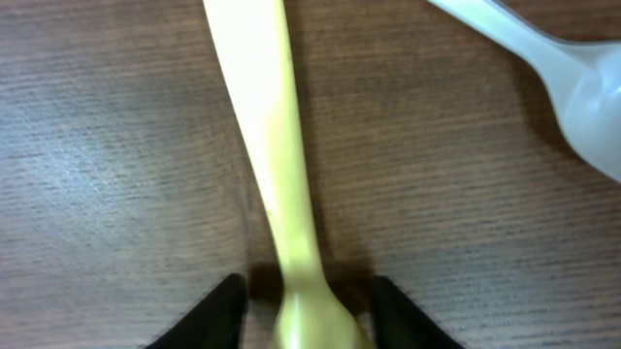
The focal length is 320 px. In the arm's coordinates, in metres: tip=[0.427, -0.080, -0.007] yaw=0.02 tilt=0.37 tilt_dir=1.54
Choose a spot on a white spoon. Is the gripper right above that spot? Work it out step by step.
White spoon: pixel (543, 58)
Spot straight below the gripper: (307, 288)
Error right in the image ≈ 0.069 m
Error up in the image ≈ 0.069 m
Image right, in the arm's axes = (cos(yaw), sin(yaw)) = (cos(0.02), sin(0.02)) = (1.000, 0.020)
Image up, in the arm's axes = (-sin(yaw), cos(yaw)) = (-0.020, 1.000)
Move = error right × image right + error up × image up = 0.069 × (1.000, 0.020) + 0.069 × (-0.020, 1.000) = (0.068, 0.070) m
Target = tip + move = (0.427, -0.080) + (0.068, 0.070) = (0.495, -0.010) m
Length of the move = √(0.068² + 0.070²) = 0.098 m
Lined up (within 0.02 m)? 0.098 ≥ 0.02, so no
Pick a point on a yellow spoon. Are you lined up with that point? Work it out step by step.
Yellow spoon: pixel (277, 174)
Spot straight below the gripper: (307, 288)
Error right in the image ≈ -0.008 m
Error up in the image ≈ 0.034 m
Image right, in the arm's axes = (cos(yaw), sin(yaw)) = (cos(0.02), sin(0.02)) = (1.000, 0.020)
Image up, in the arm's axes = (-sin(yaw), cos(yaw)) = (-0.020, 1.000)
Move = error right × image right + error up × image up = -0.008 × (1.000, 0.020) + 0.034 × (-0.020, 1.000) = (-0.009, 0.034) m
Target = tip + move = (0.427, -0.080) + (-0.009, 0.034) = (0.418, -0.046) m
Length of the move = √((-0.009)² + 0.034²) = 0.035 m
Lined up (within 0.02 m)? 0.035 ≥ 0.02, so no
